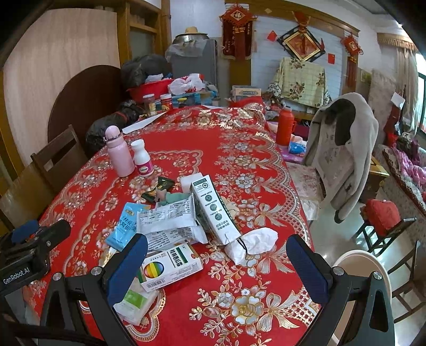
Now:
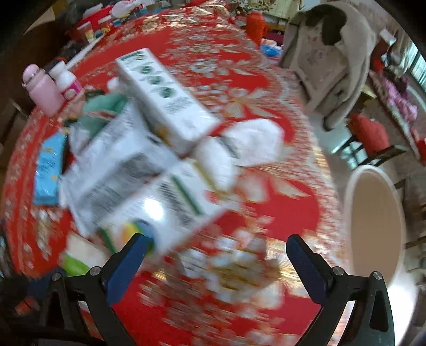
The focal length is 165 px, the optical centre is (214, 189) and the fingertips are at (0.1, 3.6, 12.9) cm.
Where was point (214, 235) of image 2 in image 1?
[238, 286]
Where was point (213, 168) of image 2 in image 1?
[232, 253]
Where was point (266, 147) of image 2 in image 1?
[263, 243]
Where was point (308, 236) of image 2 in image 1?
[292, 293]
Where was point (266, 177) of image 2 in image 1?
[270, 261]
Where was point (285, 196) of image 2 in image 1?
[281, 271]
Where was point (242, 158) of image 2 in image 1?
[249, 249]
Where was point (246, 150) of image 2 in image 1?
[251, 245]
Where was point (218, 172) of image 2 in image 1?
[234, 255]
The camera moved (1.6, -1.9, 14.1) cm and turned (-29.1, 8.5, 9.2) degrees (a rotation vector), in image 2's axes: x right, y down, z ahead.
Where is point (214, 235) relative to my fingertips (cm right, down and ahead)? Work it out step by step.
Same point in image 1: (238, 286)
Lens distortion: too large to triangulate
Estimated depth: about 13.8 cm
Right of the camera: about 0.1 cm
Down from the camera: about 4.0 cm
Offset = (right, down, depth) - fingertips = (0.1, 4.0, 13.8) - (0.1, 3.6, 12.9) = (0.0, 0.4, 0.9) cm
If I closed now, would that point be between the fingertips? maybe
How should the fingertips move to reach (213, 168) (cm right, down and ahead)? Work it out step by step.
Same point in image 1: (232, 253)
Lens distortion: small
Without the rotation = (232, 253) rotated by (29.1, -8.5, -9.2) degrees = (209, 165)
Disparity in x = 209 - 213 = -4 px, too small to triangulate
Estimated depth: about 13.7 cm
Right of the camera = (x - centre x) * depth / focal length = (213 - 214) * 13.7 / 165 = -0.1 cm
Down from the camera = (y - centre y) * depth / focal length = (168 - 189) * 13.7 / 165 = -1.7 cm
Offset = (right, down, depth) - fingertips = (-0.1, -1.7, 13.7) - (0.1, 3.6, 12.9) = (-0.2, -5.3, 0.8) cm
If I closed now, would that point be between the fingertips? no
